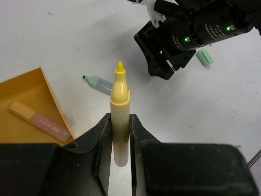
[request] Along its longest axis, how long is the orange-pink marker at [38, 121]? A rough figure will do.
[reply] 11 centimetres
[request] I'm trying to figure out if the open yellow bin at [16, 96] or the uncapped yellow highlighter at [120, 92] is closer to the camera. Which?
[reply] the uncapped yellow highlighter
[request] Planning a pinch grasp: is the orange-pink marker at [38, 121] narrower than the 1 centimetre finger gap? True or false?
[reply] false
